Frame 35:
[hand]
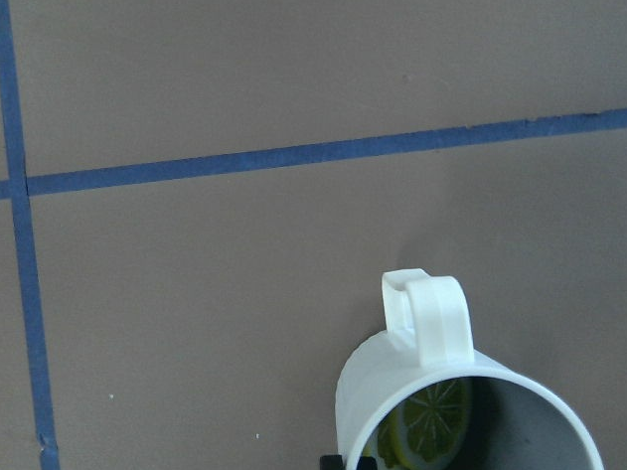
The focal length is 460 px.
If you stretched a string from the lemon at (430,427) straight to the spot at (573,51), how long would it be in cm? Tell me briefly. Looks like 20.2 centimeters.
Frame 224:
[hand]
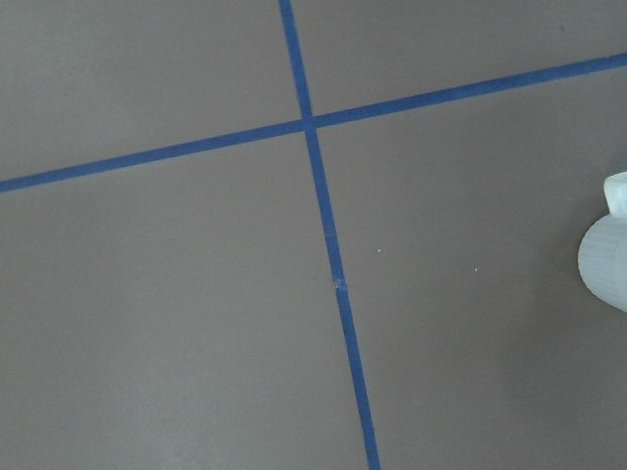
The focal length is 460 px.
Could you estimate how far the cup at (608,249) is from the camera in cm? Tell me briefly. About 32.7 centimeters.
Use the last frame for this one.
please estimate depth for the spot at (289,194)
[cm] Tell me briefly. Its depth is about 38.5 centimeters.
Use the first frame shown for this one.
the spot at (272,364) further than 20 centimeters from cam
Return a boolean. True
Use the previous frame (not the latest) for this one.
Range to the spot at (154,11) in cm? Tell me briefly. 24.0 centimeters or so.
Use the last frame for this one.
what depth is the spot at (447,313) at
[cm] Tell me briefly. 37.9 centimeters.
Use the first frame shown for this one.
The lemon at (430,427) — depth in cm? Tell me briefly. Roughly 21.5 centimeters from the viewpoint.
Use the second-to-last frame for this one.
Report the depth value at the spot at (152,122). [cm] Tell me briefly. Its depth is about 24.0 centimeters.
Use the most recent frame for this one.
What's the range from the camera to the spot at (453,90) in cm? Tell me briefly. It's about 36.5 centimeters away.
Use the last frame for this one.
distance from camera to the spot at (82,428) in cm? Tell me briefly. Approximately 42.1 centimeters.
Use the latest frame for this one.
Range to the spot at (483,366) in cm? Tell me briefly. Depth: 38.0 centimeters.
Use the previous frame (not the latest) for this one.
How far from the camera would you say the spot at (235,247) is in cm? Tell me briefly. It's 24.0 centimeters away.
